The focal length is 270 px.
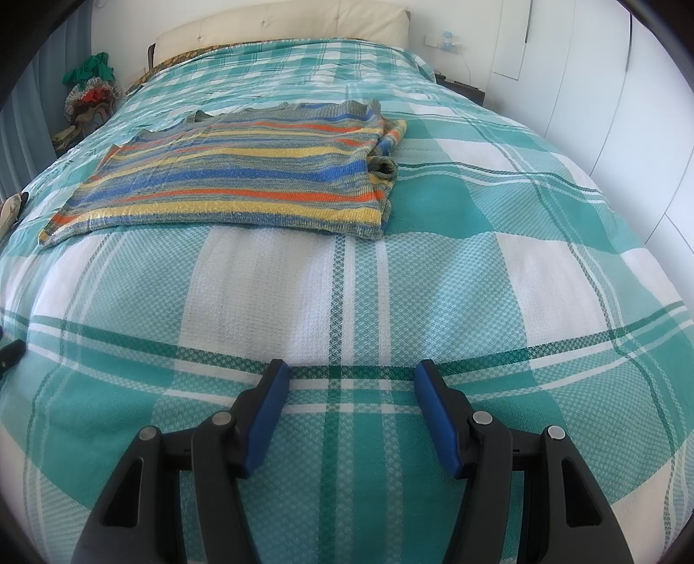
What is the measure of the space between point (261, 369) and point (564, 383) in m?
0.14

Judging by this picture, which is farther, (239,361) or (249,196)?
(249,196)

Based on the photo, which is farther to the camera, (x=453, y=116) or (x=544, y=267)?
(x=453, y=116)

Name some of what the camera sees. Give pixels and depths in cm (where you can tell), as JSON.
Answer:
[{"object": "striped sweater", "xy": [243, 173], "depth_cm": 17.0}, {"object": "white wall", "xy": [607, 87]}]

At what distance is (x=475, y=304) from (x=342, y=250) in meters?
0.07

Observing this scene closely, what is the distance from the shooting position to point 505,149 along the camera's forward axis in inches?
9.31

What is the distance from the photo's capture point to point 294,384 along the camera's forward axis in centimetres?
10.2

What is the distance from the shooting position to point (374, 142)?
0.656ft

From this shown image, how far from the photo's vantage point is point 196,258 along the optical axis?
0.12m

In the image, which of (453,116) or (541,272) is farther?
(453,116)

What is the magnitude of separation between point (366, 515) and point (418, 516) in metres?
0.02

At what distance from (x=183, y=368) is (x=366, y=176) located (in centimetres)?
15.7

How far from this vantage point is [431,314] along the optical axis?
11.8 centimetres

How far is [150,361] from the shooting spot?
95 mm

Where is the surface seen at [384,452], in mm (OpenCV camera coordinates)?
(13, 56, 86)

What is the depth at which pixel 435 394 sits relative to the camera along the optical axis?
0.280 ft

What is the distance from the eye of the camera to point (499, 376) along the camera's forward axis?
10.1 centimetres

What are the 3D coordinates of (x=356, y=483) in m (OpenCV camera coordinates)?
(0.002, 0.066, 0.078)
